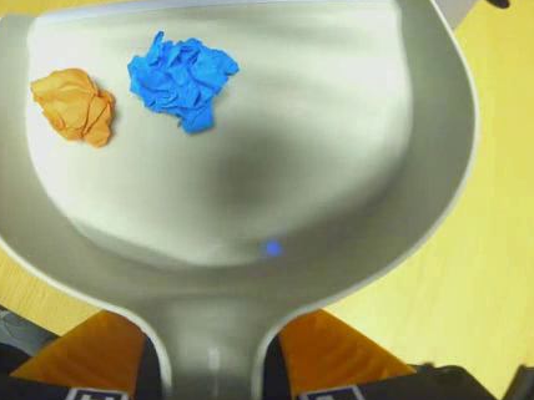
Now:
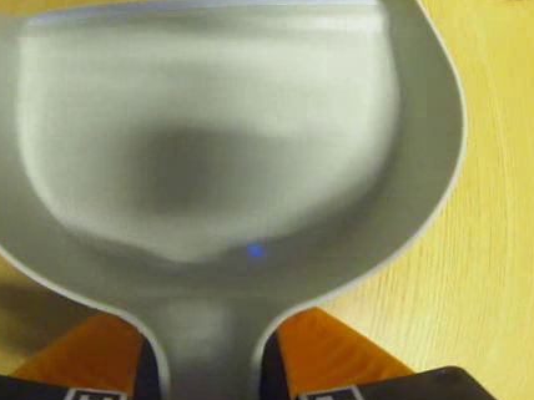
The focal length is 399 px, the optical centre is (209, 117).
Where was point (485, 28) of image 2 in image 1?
hidden
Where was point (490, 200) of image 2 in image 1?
hidden
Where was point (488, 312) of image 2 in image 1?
hidden
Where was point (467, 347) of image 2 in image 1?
hidden
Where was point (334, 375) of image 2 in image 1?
on the gripper
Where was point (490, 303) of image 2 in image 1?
hidden
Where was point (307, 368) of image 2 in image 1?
on the gripper
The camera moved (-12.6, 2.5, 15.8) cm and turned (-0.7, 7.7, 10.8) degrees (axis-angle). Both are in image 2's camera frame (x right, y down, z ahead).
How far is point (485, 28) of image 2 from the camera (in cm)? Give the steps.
In image 1: hidden, so can't triangulate
Estimated depth: about 22.8 cm
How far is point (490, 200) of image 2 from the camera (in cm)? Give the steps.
In image 1: hidden, so can't triangulate
Estimated depth: about 17.5 cm
